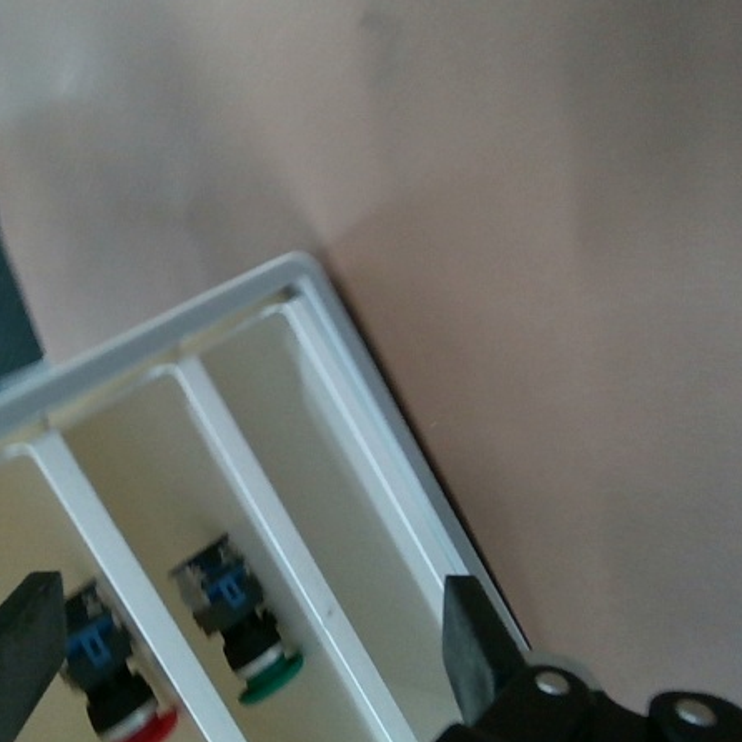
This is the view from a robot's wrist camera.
Which way should the camera pan to push the green-capped button at <257, 659> further from the centre of the view, left or right? right
Would turning the camera right swing it away from or toward the shallow white drawer at <157, 351>? away from
